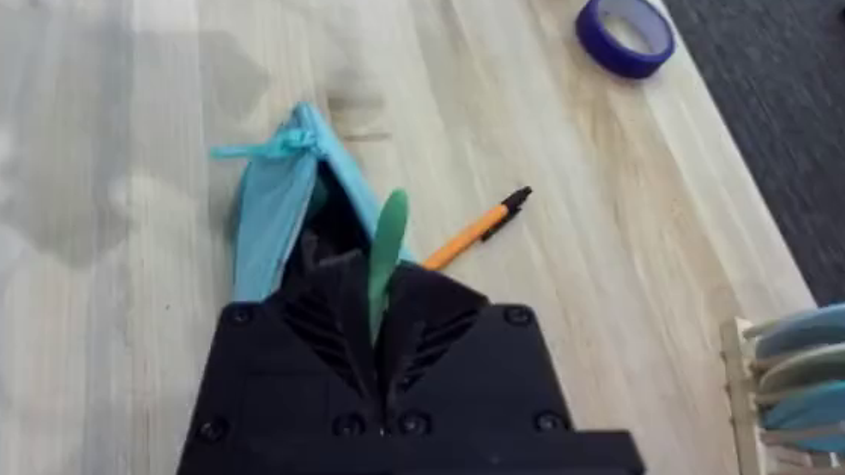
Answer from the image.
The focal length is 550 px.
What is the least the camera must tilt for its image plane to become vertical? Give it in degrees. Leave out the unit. 56
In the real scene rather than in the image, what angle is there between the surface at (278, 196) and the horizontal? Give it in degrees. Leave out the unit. 66
